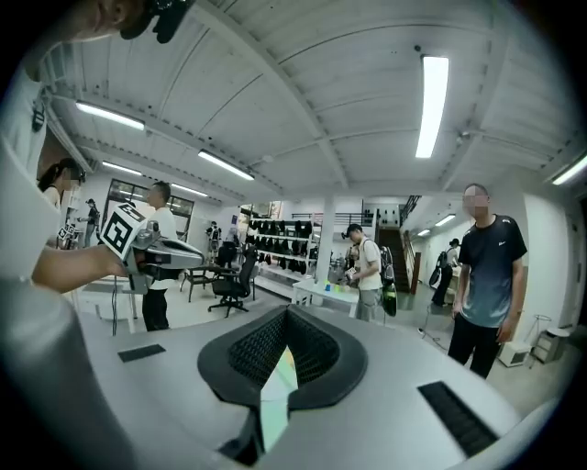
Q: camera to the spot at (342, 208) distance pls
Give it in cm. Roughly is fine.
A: 844 centimeters from the camera.
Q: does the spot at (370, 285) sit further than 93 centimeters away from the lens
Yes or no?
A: yes
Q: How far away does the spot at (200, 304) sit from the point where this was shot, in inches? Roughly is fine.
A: Close to 82 inches.
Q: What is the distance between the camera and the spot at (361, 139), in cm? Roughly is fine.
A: 166 centimeters.
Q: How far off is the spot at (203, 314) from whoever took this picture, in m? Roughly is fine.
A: 1.83 meters from the camera.
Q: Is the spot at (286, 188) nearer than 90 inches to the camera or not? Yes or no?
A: no
